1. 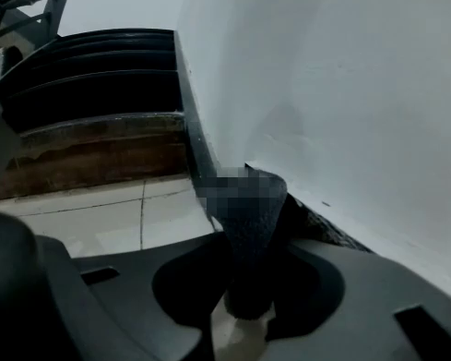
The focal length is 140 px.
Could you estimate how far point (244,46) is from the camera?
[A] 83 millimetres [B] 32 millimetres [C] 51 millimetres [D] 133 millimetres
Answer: D
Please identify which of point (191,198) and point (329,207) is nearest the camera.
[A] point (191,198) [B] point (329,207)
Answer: B
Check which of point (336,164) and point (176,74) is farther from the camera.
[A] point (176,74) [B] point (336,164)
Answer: A
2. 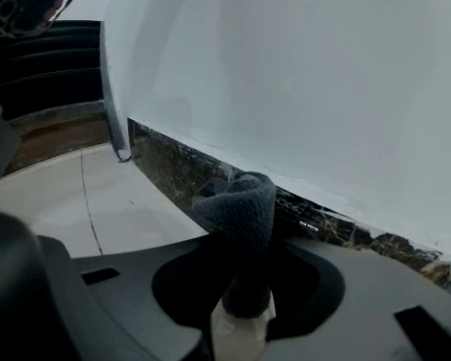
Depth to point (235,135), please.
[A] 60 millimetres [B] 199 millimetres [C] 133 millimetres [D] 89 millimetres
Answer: C
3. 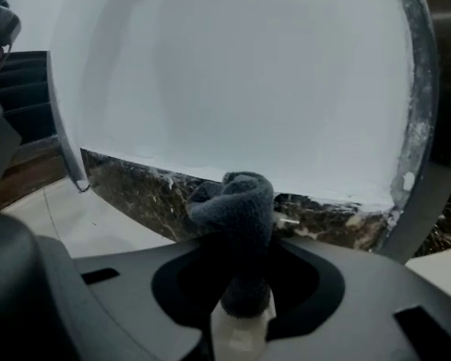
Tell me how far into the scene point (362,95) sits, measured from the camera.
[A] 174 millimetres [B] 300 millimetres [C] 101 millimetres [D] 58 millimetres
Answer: D
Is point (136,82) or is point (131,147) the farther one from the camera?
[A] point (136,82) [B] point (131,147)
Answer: B
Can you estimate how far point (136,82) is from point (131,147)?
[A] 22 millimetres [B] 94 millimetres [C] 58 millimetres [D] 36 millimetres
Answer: B
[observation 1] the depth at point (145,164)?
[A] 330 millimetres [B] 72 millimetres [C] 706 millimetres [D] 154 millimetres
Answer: A
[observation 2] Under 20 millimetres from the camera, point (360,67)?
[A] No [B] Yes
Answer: A
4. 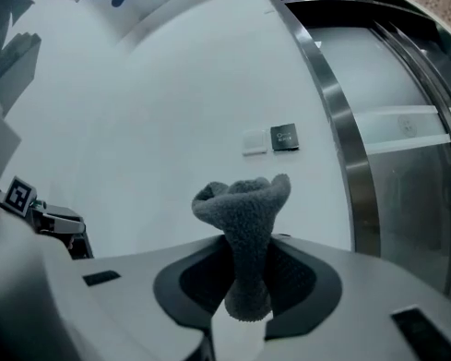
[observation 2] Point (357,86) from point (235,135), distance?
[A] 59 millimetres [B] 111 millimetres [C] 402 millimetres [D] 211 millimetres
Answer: B
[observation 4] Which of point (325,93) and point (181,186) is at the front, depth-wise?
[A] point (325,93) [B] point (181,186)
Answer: A
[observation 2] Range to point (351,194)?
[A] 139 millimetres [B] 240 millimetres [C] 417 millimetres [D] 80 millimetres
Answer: D
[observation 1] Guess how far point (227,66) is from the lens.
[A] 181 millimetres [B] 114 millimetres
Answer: A
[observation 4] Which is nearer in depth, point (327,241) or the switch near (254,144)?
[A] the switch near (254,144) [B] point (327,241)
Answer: B
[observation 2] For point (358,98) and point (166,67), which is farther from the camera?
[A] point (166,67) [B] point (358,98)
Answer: A
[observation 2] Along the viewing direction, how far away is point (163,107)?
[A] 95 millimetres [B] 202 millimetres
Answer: B
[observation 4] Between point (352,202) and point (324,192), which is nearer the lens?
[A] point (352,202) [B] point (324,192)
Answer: A
